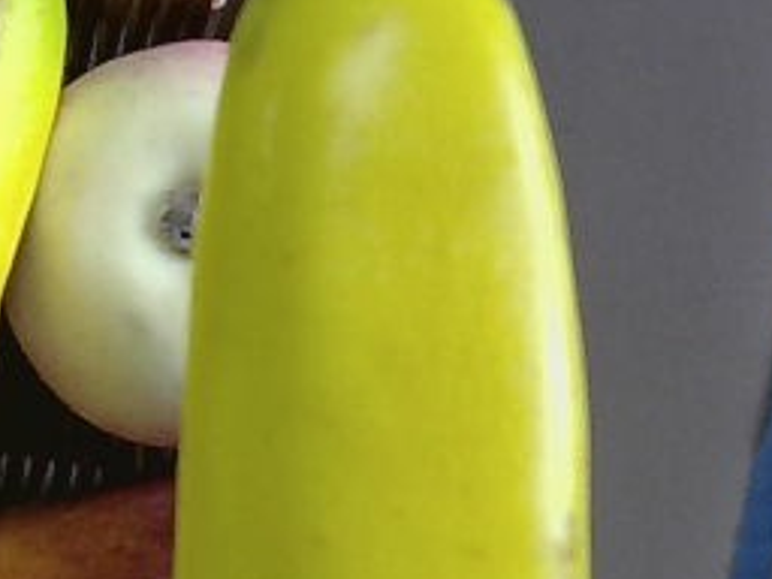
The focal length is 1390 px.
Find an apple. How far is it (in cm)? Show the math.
Pixel: (98, 287)
Opposite edges: (85, 418), (132, 56)
Apparent span = √((132 − 85)² + (418 − 56)²) = 365 px
True span ≈ 7.1 cm
Depth = focal length × true span / apparent span = 1390 × 7.1 / 365 = 27.0 cm
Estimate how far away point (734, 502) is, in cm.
33.2
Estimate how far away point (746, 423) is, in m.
0.331
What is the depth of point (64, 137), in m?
0.261
